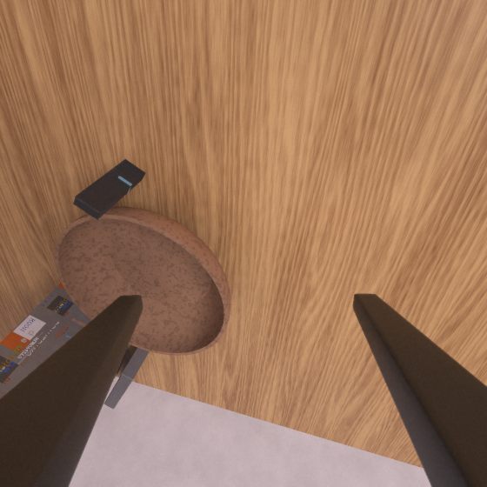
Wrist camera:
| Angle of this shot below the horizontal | 51 degrees |
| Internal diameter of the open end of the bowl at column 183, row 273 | 12.2 cm |
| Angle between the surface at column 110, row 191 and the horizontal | 90 degrees |
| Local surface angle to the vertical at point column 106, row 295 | 36 degrees |
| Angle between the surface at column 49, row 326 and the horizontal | 90 degrees |
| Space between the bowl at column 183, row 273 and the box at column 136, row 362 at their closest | 5.0 cm |
